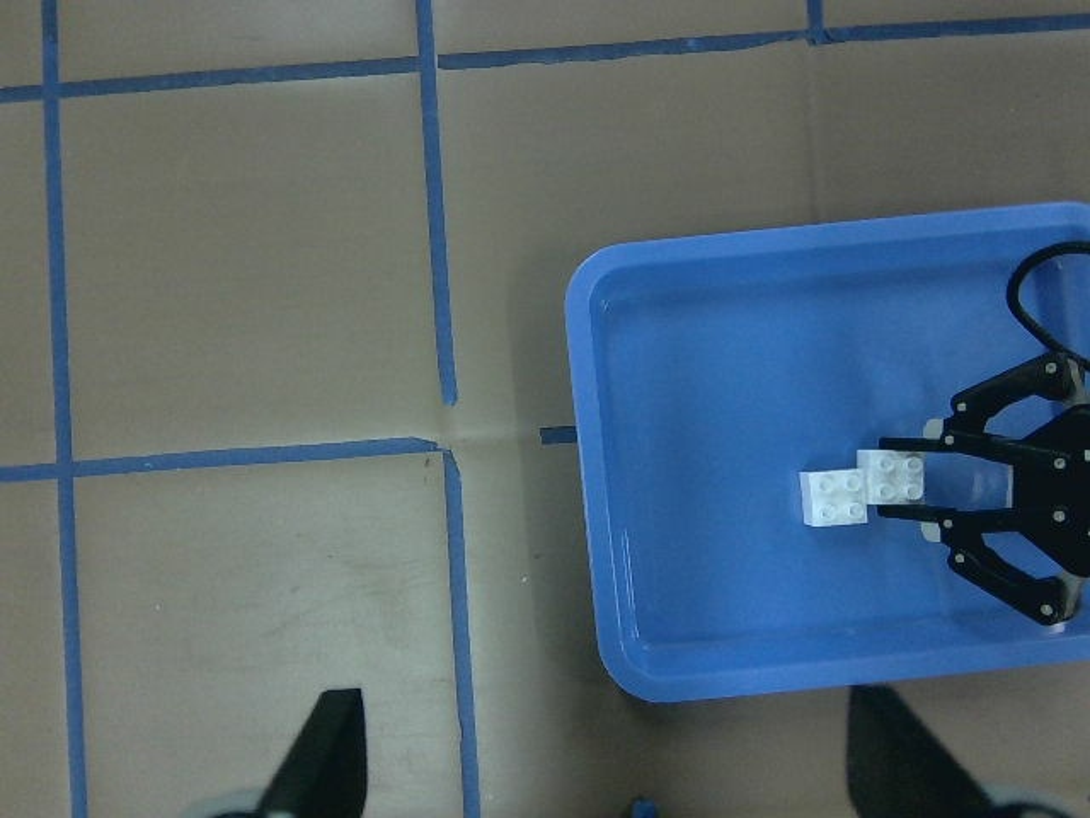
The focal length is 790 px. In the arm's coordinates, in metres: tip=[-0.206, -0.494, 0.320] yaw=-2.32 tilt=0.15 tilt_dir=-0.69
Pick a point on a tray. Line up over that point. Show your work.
Tray: at (590, 512)
Where the gripper would land: (575, 527)
Gap right in the image: about 0.008 m
Gap up in the image: about 0.012 m
Image right, in the arm's axes = (cos(yaw), sin(yaw)) = (cos(-2.32), sin(-2.32)) = (-0.681, -0.732)
Image up, in the arm's axes = (-sin(yaw), cos(yaw)) = (0.732, -0.681)
Move = gap right * image right + gap up * image up = 0.008 * (-0.681, -0.732) + 0.012 * (0.732, -0.681) = (0.003, -0.014) m
Target = tip + move = (-0.206, -0.494) + (0.003, -0.014) = (-0.203, -0.508) m
Distance to move = sqrt(0.003^2 + (-0.014)^2) = 0.014 m
Already lined up (within 0.02 m)? 0.014 < 0.02, so yes
